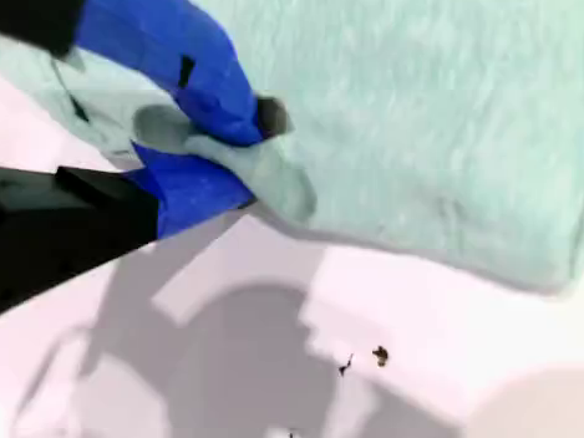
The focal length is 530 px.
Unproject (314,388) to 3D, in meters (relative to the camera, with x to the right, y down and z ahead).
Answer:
(0.004, 0.034, 0.101)

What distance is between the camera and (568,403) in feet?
0.26

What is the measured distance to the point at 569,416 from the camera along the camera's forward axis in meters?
0.08

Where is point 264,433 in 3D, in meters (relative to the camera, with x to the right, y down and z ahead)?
(-0.005, 0.044, 0.104)

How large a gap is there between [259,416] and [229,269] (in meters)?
0.03

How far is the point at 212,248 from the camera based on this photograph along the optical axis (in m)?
0.12

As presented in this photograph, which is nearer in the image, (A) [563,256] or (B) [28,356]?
(A) [563,256]

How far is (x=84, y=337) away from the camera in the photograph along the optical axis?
13.4 centimetres

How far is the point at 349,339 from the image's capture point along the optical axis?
0.324 feet

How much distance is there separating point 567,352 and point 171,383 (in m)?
0.08

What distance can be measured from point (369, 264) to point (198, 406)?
49mm

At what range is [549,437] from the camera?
81mm

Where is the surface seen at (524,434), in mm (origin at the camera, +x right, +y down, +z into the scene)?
(35, 35, 83)

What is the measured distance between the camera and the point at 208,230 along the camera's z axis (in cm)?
12.1

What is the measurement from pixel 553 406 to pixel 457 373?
14mm

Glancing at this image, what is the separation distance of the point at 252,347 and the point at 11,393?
74 mm

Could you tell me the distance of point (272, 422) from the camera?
0.340ft

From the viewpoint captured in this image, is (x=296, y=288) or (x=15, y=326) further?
(x=15, y=326)

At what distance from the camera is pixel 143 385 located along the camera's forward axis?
0.12m
